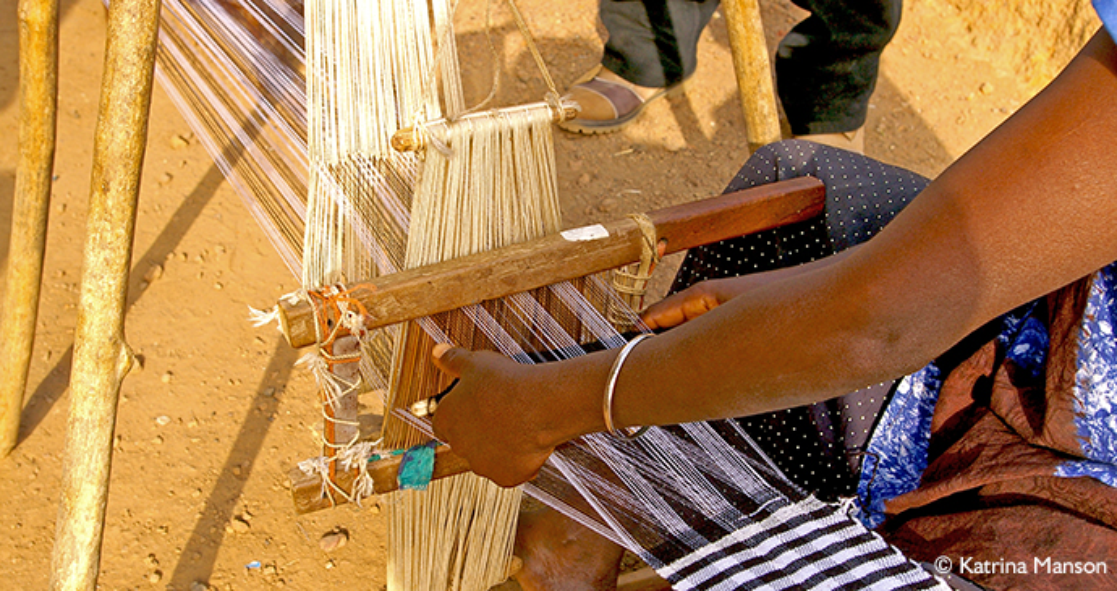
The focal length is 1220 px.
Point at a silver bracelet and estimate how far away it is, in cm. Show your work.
Location: (614, 387)
Edge pixels: (615, 436), (625, 344)
Apparent size = sqrt((625 - 615)**2 + (436 - 344)**2) = 93 px
Actual size ~ 5.9 cm
Depth = focal length * actual size / apparent size = 1220 * 5.9 / 93 = 77.4 cm
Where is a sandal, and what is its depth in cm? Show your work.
Location: (609, 104)
Edge pixels: (559, 123), (682, 88)
Apparent size = sqrt((682 - 559)**2 + (123 - 88)**2) = 128 px
Actual size ~ 19.1 cm
Depth = focal length * actual size / apparent size = 1220 * 19.1 / 128 = 182.0 cm
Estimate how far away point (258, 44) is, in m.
1.040
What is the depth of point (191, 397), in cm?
134.7
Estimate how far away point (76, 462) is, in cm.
93.7
